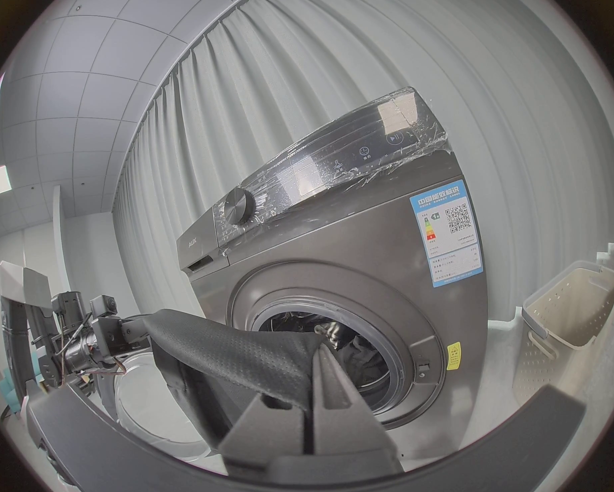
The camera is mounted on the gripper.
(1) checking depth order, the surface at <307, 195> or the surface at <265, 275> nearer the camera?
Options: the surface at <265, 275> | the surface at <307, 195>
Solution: the surface at <307, 195>
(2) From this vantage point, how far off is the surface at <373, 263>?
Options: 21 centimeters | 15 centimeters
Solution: 21 centimeters
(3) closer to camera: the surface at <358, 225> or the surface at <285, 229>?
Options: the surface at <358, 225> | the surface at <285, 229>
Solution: the surface at <358, 225>
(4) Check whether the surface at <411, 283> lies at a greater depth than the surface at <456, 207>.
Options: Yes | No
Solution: Yes
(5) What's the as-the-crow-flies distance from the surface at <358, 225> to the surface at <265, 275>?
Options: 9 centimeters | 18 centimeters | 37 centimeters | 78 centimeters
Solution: 18 centimeters
